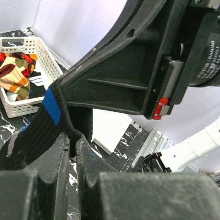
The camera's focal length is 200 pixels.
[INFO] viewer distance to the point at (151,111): 0.168 metres
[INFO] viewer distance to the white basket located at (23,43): 0.711 metres
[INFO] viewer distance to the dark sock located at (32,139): 0.161 metres
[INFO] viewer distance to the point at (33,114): 0.609 metres
